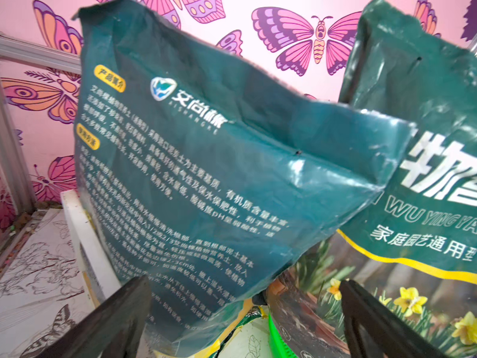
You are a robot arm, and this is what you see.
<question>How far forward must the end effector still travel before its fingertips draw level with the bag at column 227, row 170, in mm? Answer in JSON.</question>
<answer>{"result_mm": 32}</answer>
